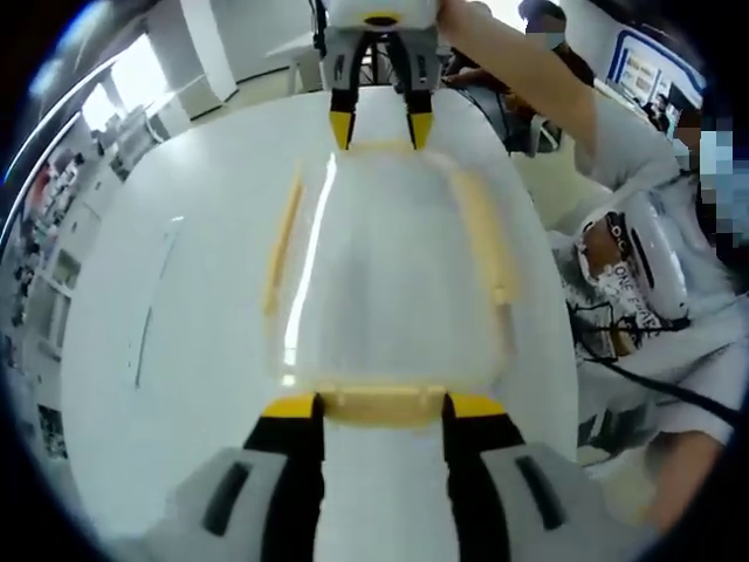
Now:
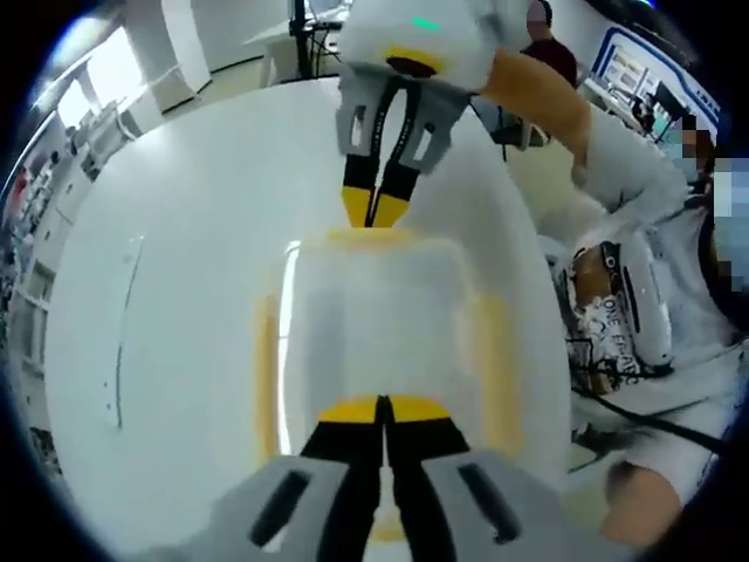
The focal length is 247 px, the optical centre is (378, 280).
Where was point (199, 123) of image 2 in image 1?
[229, 124]
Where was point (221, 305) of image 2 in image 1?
[249, 265]
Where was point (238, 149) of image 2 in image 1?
[267, 145]
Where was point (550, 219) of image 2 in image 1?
[562, 219]
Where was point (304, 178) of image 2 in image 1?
[326, 167]
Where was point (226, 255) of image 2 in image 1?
[256, 227]
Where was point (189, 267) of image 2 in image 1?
[221, 237]
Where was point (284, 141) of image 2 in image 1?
[309, 138]
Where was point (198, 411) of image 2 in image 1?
[215, 358]
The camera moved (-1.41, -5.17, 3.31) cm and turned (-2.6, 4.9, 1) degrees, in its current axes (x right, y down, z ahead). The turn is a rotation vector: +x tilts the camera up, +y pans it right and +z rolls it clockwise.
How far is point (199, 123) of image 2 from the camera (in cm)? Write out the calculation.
Match in image 1: (229, 124)
Lens distortion: too large to triangulate
Depth ≈ 36.8 cm
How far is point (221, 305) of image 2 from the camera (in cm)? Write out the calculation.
Match in image 1: (249, 265)
Lens distortion: too large to triangulate
Depth ≈ 21.5 cm
